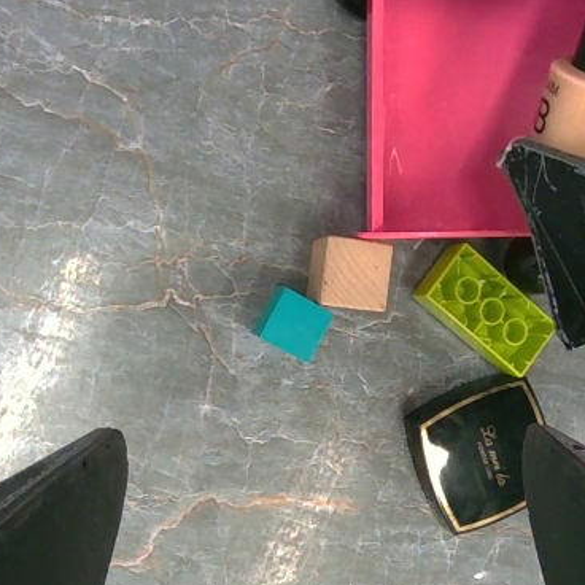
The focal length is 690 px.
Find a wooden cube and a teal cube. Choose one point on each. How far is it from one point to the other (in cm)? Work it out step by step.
Wooden cube: at (350, 261), depth: about 29.7 cm
Teal cube: at (293, 325), depth: about 29.8 cm
Offset in the image plane: about 3.7 cm
Depth offset = 29.8 - 29.7 = 0.1 cm
Total distance = sqrt(offset in the image plane^2 + depth offset^2) = sqrt(3.7^2 + 0.1^2) = 3.7 cm
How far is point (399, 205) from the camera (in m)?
0.320
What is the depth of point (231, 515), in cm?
32.3
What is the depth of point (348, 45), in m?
0.318
